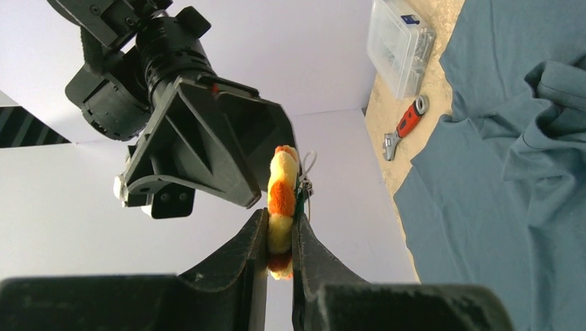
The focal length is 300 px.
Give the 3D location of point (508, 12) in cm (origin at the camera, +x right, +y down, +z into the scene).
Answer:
(24.4, -17.4, 33.7)

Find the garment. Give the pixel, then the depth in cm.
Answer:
(517,174), 29.9 cm

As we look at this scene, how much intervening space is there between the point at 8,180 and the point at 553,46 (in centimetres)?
123.8

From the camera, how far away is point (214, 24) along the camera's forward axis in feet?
2.201

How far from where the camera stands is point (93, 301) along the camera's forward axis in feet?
0.102

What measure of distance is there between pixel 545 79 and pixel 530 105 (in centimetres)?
5.3

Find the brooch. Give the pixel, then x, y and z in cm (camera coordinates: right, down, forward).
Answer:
[281,195], at (-0.5, 1.3, 13.0)

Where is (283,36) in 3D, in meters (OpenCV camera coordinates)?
(-0.023, -0.306, 0.720)

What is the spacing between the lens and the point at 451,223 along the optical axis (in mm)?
502

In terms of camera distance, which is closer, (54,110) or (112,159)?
(54,110)

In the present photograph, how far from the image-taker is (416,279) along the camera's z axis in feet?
2.289

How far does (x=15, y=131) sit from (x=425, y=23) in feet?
7.914

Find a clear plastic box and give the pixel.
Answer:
[399, 43]

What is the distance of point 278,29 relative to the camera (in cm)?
70.4

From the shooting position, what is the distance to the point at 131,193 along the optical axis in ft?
0.865

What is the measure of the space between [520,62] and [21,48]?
2.950 ft

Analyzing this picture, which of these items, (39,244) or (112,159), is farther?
(112,159)

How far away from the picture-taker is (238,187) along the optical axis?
166mm

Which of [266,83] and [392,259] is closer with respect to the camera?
[392,259]

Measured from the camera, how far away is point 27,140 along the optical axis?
186.3cm
